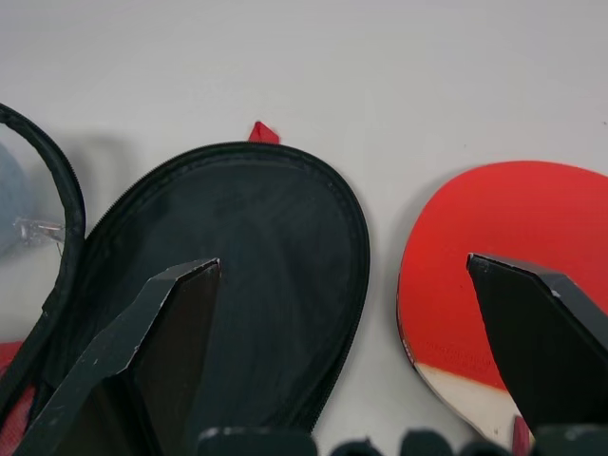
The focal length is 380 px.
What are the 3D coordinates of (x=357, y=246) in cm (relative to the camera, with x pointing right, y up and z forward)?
(3.1, -1.0, 20.1)

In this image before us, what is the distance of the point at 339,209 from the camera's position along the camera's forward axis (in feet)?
0.703

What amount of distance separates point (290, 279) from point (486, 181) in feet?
0.392

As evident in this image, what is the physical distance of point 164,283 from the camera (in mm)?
74

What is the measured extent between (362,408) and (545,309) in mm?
121

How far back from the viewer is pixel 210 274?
94 millimetres

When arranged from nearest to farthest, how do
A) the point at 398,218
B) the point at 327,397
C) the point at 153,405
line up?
the point at 153,405
the point at 327,397
the point at 398,218

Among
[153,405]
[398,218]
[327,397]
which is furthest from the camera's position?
[398,218]

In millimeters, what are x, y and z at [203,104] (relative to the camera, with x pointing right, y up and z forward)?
(-74, 96, 290)

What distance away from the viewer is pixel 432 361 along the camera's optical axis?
15.9 centimetres

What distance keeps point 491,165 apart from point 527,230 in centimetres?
4.1

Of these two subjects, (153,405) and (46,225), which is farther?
(46,225)

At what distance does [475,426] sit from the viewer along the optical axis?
0.150 meters

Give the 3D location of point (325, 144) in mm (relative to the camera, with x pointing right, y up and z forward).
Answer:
(18, 56, 253)

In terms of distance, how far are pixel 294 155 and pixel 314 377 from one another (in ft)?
0.430

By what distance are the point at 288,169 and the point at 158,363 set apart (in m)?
0.181

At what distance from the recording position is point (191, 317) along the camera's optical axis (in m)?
0.079

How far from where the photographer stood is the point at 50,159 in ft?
0.680

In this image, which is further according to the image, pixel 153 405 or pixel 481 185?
pixel 481 185

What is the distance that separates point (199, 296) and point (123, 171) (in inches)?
8.45

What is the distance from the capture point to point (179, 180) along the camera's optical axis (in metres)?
0.243

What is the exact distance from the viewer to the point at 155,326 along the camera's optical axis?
0.212 ft

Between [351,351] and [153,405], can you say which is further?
[351,351]
